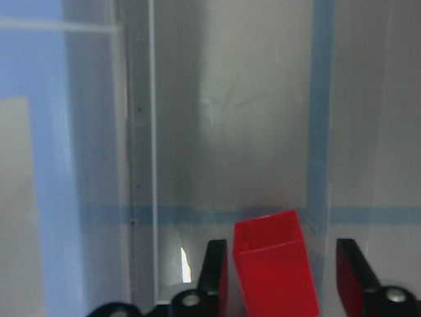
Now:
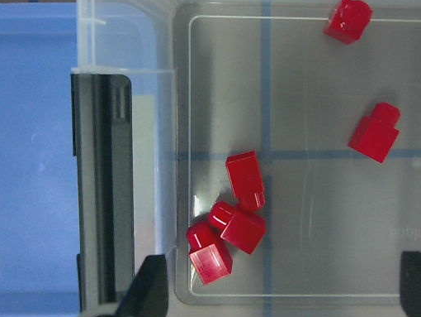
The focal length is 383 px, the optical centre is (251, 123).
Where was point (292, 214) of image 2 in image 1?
out of view
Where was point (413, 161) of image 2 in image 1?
out of view
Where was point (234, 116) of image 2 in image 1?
[250, 134]
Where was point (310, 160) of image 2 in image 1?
[409, 226]
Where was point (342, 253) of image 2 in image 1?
out of view
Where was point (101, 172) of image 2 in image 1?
out of view
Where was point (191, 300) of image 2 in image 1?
out of view
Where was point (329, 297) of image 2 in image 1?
out of view
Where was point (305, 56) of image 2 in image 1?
[417, 3]
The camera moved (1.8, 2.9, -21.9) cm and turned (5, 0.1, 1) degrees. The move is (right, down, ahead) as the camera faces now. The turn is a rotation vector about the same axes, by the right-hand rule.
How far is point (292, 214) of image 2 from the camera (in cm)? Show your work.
In image 1: out of view, so can't triangulate
Estimated depth ≈ 41.5 cm
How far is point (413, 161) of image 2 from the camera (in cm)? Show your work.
In image 1: out of view, so can't triangulate
Estimated depth ≈ 41.0 cm
